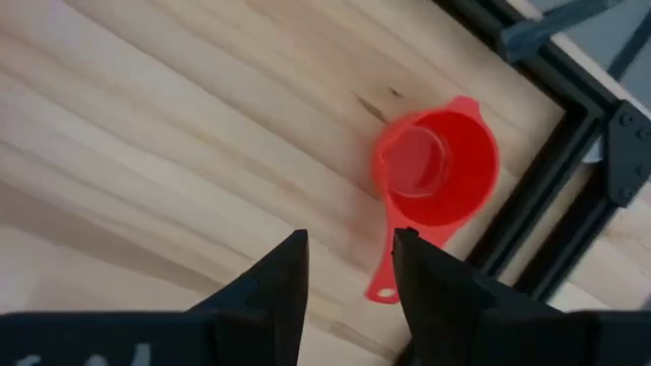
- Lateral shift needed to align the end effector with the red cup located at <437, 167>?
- Looks like 0.077 m right.
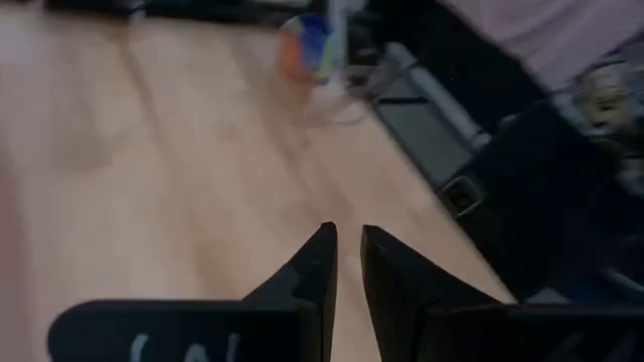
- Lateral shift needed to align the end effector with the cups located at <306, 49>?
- Looks like 0.037 m left.
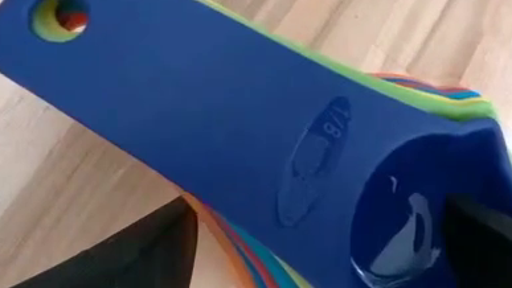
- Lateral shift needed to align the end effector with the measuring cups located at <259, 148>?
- Looks like 0.015 m left.
